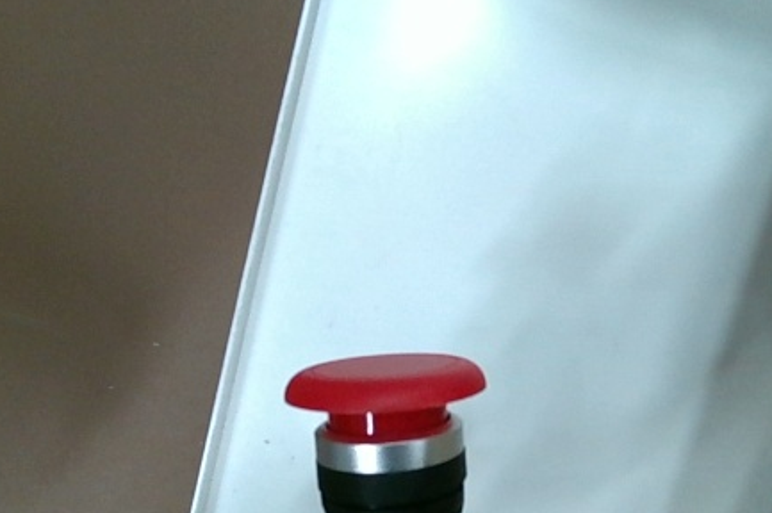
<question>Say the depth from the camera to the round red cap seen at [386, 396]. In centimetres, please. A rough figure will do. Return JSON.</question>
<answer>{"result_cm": 13}</answer>
